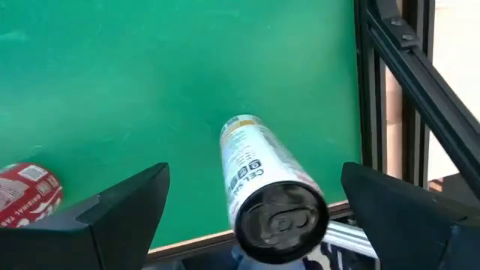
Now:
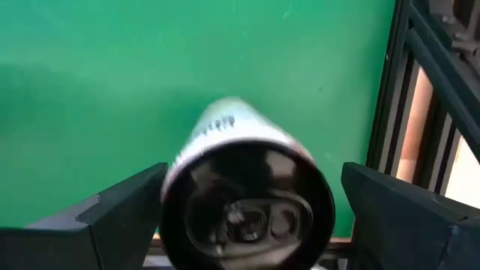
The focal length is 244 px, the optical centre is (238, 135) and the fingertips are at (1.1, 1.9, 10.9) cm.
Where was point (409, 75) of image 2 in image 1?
[378, 64]
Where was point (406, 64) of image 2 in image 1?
[374, 56]
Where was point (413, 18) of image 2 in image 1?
[370, 21]
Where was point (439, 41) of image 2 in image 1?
[392, 43]
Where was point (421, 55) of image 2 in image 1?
[382, 52]
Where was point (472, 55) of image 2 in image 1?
[418, 49]
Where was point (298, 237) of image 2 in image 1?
[311, 225]
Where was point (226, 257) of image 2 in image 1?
[271, 245]
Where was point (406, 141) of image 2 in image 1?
[389, 109]
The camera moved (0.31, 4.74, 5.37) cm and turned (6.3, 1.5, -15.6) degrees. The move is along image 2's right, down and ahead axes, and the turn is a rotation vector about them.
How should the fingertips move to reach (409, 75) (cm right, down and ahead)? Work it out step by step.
In image 1: (378, 64)
Lens distortion: small
Without the rotation = (378, 64) rotated by (-6.3, -1.5, 15.6) degrees = (377, 131)
Shift in y = 131 - 75 = 56 px
Pixels from centre = 131 - 135 = -4 px
Depth = (focal length × move down - pixels from centre × move ahead) / shift = (244 × 4.74 - (-4) × 5.37) / 56 = (1156.56 - (-21.48)) / 56 = 1178.04 / 56 = 21.0 cm
Right of the camera = (x - centre x) × depth / focal length = (409 - 238) × 21.0 / 244 = 14.7 cm
Down from the camera = (y - centre y) × depth / focal length = (75 - 135) × 21.0 / 244 = -5.2 cm
From the fingertips = (right, down, depth) - fingertips = (14.7, -5.2, 21.0) - (1.1, 1.9, 10.9) = (13.6, -7.1, 10.1) cm
Between the fingers? no
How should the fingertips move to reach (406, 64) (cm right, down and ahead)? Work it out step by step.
In image 1: (374, 56)
Lens distortion: small
Without the rotation = (374, 56) rotated by (-6.3, -1.5, 15.6) degrees = (375, 122)
Shift in y = 122 - 64 = 58 px
Pixels from centre = 122 - 135 = -13 px
Depth = (focal length × move down - pixels from centre × move ahead) / shift = (244 × 4.74 - (-13) × 5.37) / 58 = (1156.56 - (-69.81)) / 58 = 1226.37 / 58 = 21.1 cm
Right of the camera ≈ 14.7 cm
Down from the camera ≈ -6.2 cm
From the fingertips = (right, down, depth) - fingertips = (14.7, -6.2, 21.1) - (1.1, 1.9, 10.9) = (13.6, -8.1, 10.2) cm
Between the fingers? no
